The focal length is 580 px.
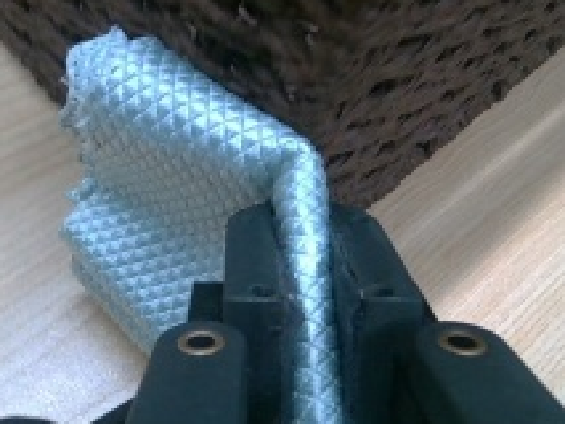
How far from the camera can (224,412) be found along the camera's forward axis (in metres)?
0.059

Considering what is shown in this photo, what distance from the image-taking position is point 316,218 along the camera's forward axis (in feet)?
0.310

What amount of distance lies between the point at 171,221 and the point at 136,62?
38mm

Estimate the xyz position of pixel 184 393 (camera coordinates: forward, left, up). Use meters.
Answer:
(0.062, 0.011, -0.020)

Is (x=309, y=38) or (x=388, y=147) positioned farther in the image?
(x=388, y=147)

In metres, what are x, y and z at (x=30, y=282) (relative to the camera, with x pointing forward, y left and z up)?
(0.153, 0.069, -0.019)

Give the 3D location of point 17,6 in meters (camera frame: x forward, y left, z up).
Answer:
(0.165, 0.078, 0.061)

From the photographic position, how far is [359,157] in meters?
0.136

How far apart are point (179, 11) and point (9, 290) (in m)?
0.089

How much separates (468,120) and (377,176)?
6.1 centimetres

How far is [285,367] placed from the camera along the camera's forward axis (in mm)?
80

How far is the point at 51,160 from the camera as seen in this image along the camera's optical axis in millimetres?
173

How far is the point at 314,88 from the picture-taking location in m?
0.100

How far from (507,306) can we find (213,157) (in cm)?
12.1

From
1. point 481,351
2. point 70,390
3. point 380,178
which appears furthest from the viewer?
point 380,178

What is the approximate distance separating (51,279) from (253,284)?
97 mm

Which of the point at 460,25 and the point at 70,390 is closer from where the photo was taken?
the point at 460,25

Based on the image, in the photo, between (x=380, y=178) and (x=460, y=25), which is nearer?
(x=460, y=25)

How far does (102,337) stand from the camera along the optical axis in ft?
0.490

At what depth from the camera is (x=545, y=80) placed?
240 millimetres

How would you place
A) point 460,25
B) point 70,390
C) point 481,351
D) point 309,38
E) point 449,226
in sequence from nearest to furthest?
point 481,351
point 309,38
point 460,25
point 70,390
point 449,226

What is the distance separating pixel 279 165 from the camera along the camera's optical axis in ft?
0.319
